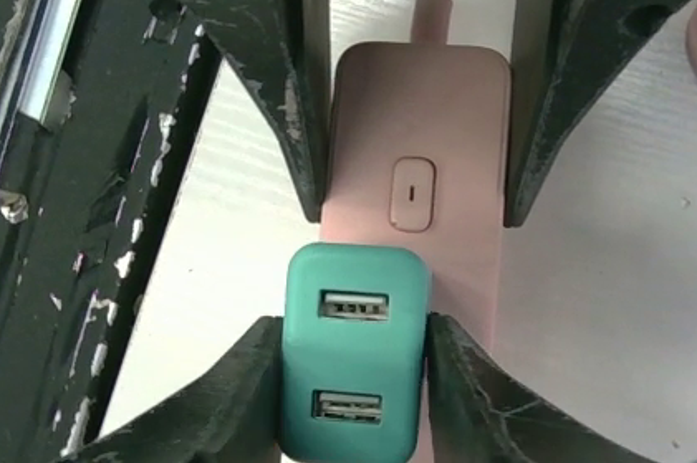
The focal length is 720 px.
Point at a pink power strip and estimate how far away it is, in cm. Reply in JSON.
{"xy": [421, 91], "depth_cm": 17.4}
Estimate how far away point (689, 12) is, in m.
0.207
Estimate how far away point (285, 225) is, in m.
0.232
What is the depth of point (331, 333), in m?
0.127
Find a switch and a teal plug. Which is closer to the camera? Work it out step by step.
Switch: at (411, 182), depth ≈ 17.3 cm
Teal plug: at (358, 285), depth ≈ 12.7 cm
Depths: 12.7 < 17.3
Answer: teal plug
